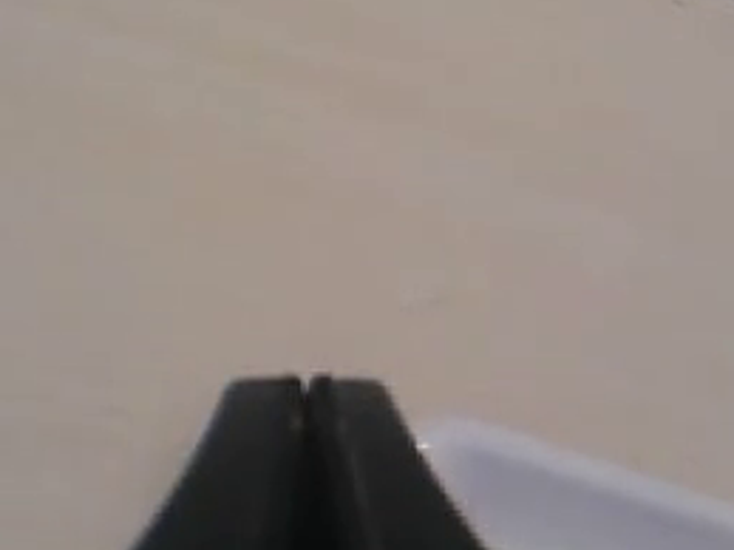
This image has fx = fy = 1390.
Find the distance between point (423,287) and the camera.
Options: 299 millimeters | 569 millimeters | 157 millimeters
299 millimeters
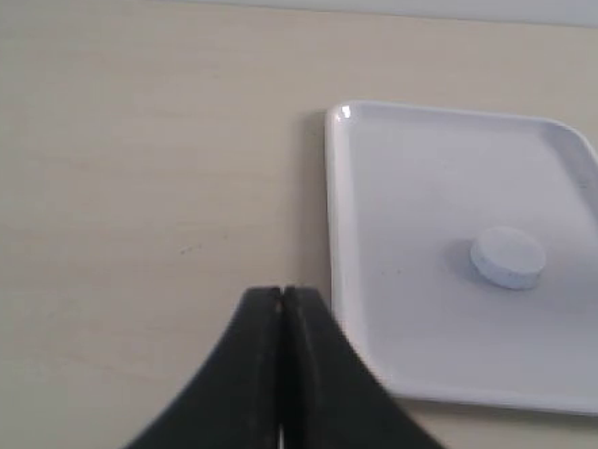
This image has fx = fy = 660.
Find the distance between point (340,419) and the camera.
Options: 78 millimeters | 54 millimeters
78 millimeters
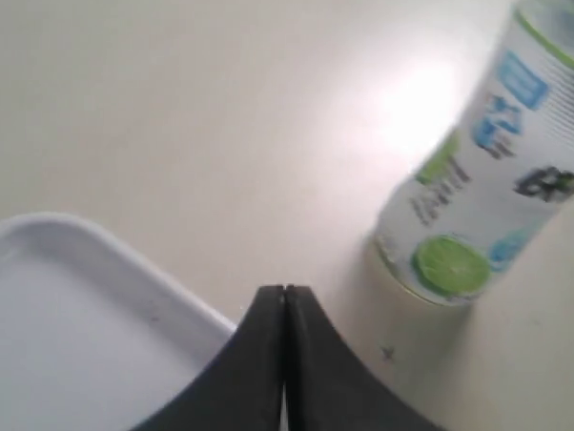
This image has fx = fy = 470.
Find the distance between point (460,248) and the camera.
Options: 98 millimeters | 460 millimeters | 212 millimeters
212 millimeters
